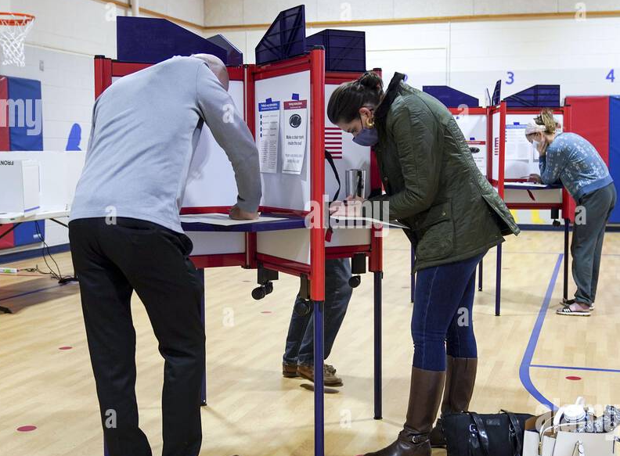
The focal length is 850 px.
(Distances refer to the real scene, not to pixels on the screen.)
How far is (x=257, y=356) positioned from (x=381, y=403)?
1222 millimetres

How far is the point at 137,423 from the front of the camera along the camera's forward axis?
263 cm

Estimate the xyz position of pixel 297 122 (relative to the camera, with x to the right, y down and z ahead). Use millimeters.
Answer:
(-46, -386, 3117)

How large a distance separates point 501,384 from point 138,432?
2.17 m

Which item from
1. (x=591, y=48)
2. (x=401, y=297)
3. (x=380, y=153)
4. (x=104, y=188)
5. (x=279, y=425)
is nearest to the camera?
(x=104, y=188)

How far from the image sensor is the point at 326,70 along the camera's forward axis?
350cm

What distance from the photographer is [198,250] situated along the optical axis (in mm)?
3359

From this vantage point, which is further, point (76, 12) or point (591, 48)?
point (591, 48)

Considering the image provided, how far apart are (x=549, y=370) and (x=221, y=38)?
2474 millimetres

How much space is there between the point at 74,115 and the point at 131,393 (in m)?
8.14

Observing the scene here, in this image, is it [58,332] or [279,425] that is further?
[58,332]

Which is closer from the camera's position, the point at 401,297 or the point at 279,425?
the point at 279,425

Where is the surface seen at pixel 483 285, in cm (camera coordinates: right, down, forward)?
(151, 51, 731)

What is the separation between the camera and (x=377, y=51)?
42.0 ft

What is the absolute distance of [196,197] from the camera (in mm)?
3470

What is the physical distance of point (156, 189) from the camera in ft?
8.46

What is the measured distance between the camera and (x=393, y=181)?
3.08 m

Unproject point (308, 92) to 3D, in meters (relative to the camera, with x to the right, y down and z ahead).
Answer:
(0.00, -0.48, 3.01)

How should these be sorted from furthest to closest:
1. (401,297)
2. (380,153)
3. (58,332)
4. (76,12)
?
1. (76,12)
2. (401,297)
3. (58,332)
4. (380,153)

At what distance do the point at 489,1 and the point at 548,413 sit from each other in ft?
33.8

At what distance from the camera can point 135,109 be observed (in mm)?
2649

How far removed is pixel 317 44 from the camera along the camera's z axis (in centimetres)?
314

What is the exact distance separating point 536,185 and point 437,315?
3.65 m
